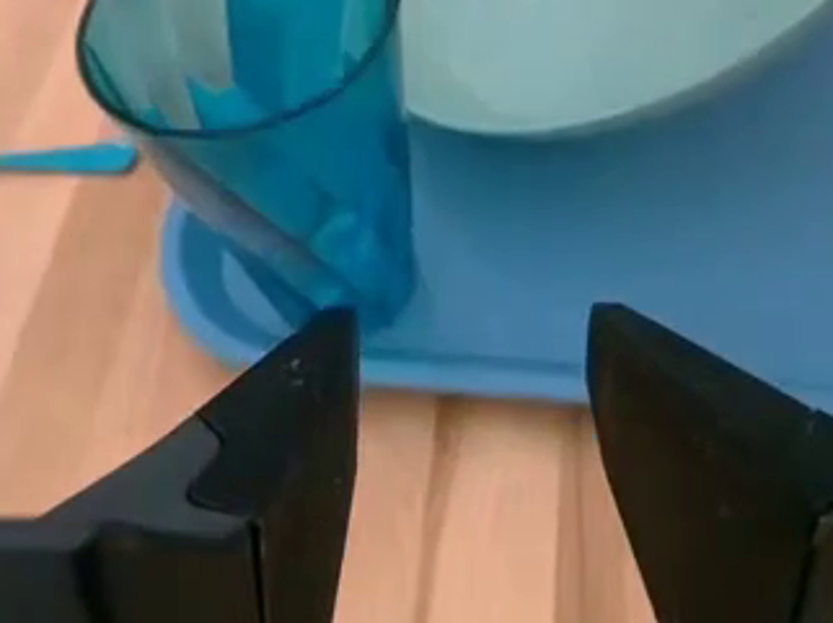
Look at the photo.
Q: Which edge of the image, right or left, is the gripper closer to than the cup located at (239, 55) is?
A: right
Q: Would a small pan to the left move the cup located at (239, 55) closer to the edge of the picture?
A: no
